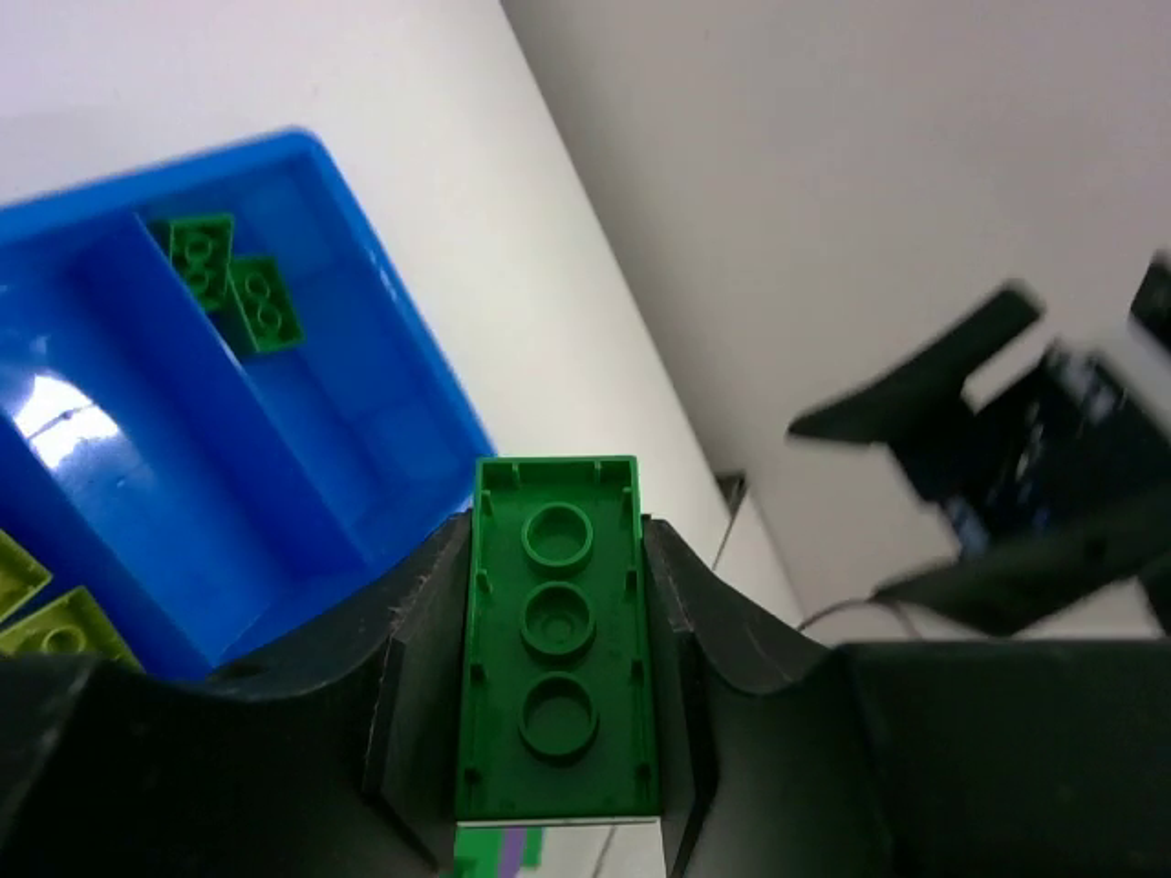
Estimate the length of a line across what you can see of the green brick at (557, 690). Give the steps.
Physical span ≈ 6.1 cm
Opposite edges: (557, 460), (557, 820)
Span in pixels = 820 - 460 = 360 px
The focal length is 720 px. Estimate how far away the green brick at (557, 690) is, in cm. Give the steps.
Distance = focal length · physical span / span in pixels = 720 · 6.1 / 360 = 12.2 cm
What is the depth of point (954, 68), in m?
0.60
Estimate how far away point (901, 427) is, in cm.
35.5
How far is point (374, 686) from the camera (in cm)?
7.3
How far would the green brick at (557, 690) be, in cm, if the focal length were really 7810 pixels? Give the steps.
Distance = focal length · physical span / span in pixels = 7810 · 6.1 / 360 = 132.3 cm
